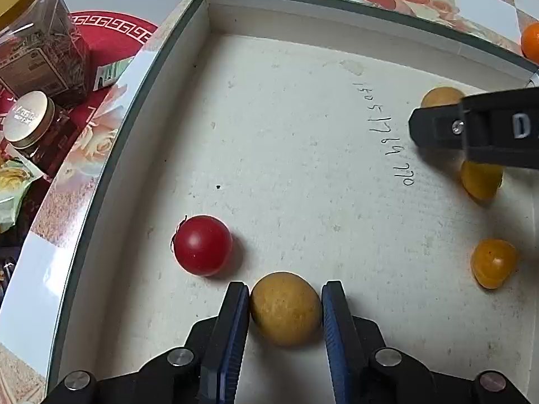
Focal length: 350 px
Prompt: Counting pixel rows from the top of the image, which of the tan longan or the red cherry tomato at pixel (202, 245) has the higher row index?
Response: The tan longan

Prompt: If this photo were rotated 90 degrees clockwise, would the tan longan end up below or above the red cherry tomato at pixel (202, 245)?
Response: Below

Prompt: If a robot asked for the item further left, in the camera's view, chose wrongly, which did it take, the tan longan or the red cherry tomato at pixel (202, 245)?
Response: The tan longan

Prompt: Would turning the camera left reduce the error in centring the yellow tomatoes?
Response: No

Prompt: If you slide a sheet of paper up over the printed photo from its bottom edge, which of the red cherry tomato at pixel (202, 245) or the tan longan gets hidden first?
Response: The tan longan

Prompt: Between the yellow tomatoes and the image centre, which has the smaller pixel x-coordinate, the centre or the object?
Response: The centre

